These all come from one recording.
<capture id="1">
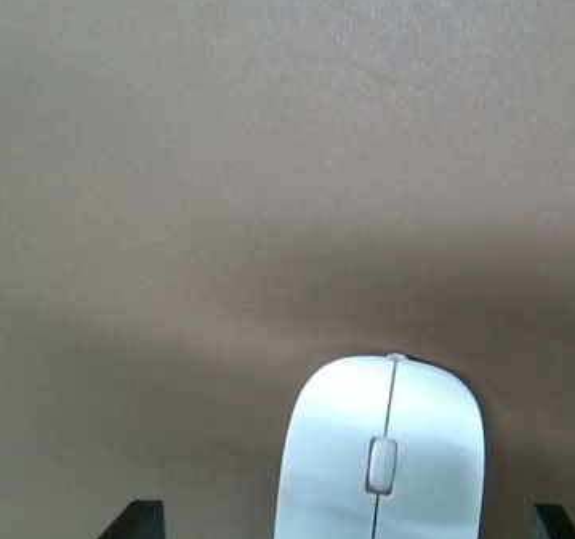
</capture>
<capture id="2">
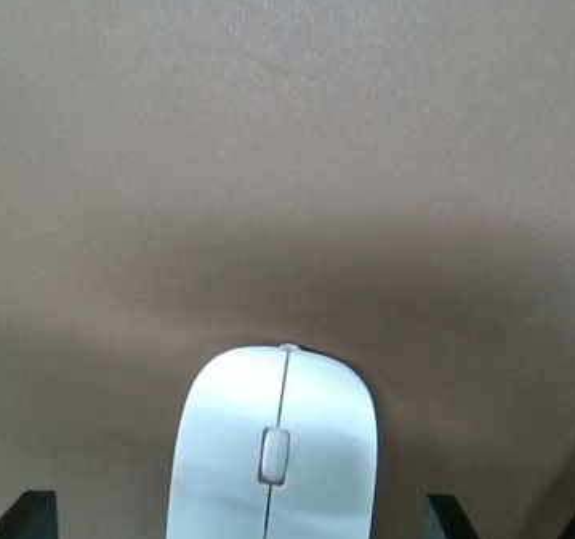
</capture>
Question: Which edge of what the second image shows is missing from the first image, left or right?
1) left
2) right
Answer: 2

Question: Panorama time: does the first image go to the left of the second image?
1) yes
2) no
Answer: 1

